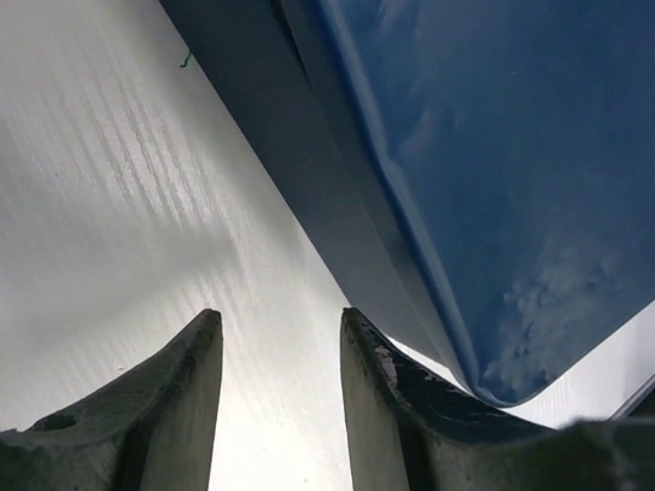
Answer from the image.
deeper object, pixel (177, 445) vs pixel (315, 111) = Pixel (315, 111).
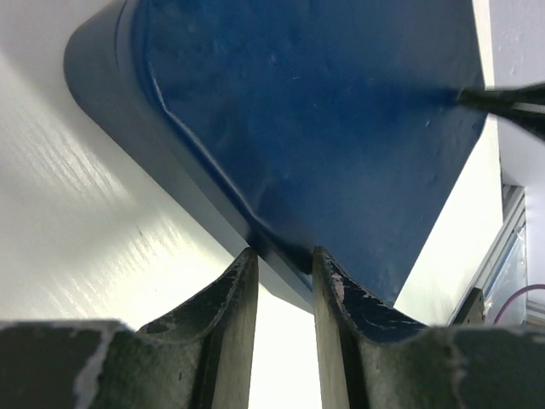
deeper object, pixel (353, 260) vs pixel (517, 317) = Pixel (517, 317).
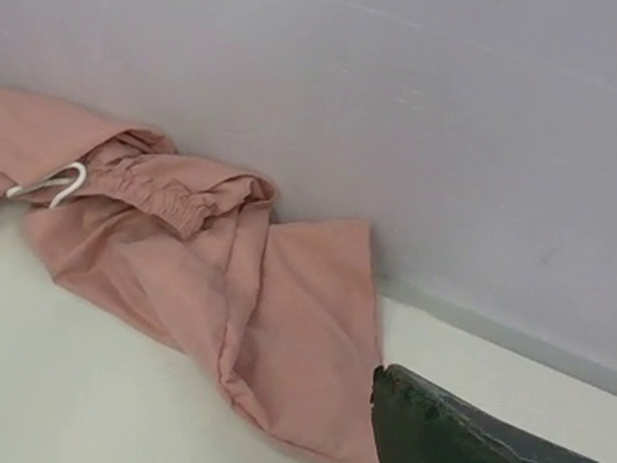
deeper object, pixel (514, 143) vs pixel (544, 374) = Pixel (544, 374).
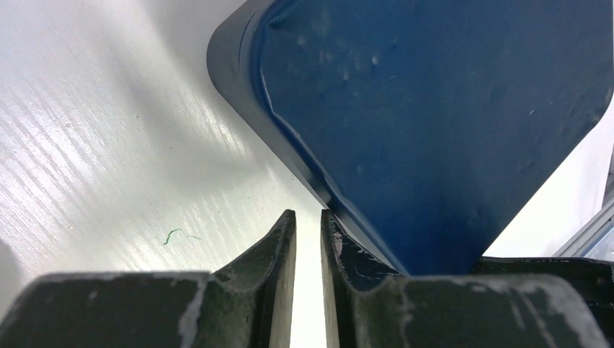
deeper object, pixel (436, 115) vs pixel (596, 166) = Pixel (596, 166).
